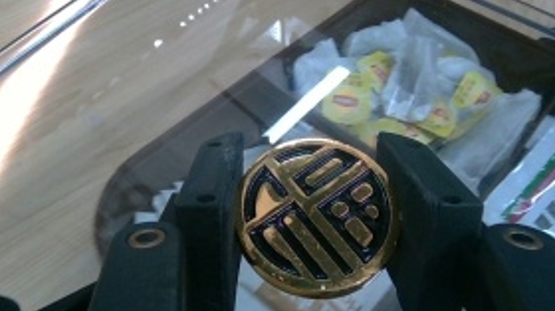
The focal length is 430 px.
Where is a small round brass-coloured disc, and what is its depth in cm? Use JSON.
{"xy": [314, 216], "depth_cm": 9.2}
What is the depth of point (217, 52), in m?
0.332
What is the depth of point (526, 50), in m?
0.255
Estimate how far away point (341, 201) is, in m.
0.093
